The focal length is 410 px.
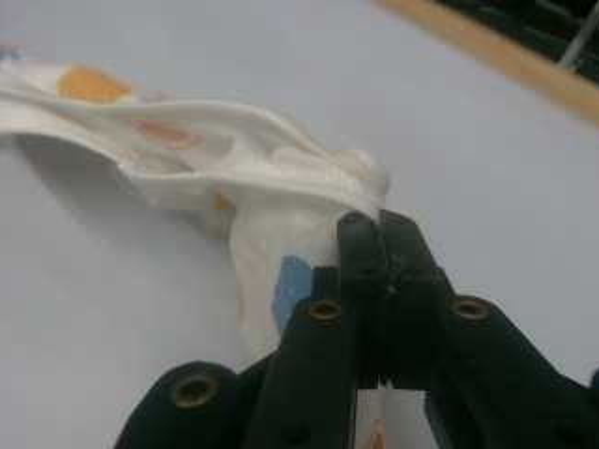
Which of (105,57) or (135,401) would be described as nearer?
(135,401)

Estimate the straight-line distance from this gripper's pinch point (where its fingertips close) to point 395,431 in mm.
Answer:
94

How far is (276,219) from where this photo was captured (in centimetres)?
13.6

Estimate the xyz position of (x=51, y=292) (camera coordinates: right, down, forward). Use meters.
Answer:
(-0.109, 0.030, 0.188)

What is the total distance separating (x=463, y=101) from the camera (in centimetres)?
29.5

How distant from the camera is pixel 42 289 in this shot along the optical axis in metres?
0.189

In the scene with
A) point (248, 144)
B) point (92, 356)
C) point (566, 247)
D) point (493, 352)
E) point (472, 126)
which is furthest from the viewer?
point (472, 126)

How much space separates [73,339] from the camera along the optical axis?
6.96 inches

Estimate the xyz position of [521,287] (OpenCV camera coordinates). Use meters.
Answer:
(0.118, 0.033, 0.206)

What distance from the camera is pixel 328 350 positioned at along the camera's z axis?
0.063 meters

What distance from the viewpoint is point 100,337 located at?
17.8 centimetres

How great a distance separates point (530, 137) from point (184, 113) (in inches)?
9.57

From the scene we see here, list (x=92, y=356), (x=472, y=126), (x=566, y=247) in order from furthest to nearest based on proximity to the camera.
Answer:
(x=472, y=126), (x=566, y=247), (x=92, y=356)

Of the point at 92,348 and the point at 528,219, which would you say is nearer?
the point at 92,348

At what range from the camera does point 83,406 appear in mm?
162

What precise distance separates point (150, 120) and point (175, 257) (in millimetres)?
69

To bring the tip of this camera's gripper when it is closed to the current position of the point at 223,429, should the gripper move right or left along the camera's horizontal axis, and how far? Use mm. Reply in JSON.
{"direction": "left", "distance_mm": 28}

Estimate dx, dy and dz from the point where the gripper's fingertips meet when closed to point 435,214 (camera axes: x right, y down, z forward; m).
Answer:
(0.061, -0.014, 0.118)

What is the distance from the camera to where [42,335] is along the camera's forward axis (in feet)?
0.581

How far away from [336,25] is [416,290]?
0.320m

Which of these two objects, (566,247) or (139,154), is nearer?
(139,154)

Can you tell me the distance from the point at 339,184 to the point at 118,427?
0.410ft

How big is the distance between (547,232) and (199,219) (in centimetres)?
19.8

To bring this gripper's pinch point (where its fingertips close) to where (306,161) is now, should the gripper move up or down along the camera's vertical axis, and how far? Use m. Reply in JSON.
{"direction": "up", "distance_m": 0.029}

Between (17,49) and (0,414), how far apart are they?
0.778ft

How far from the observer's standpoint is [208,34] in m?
0.314

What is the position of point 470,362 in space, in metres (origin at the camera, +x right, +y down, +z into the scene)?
(0.026, 0.021, 0.059)
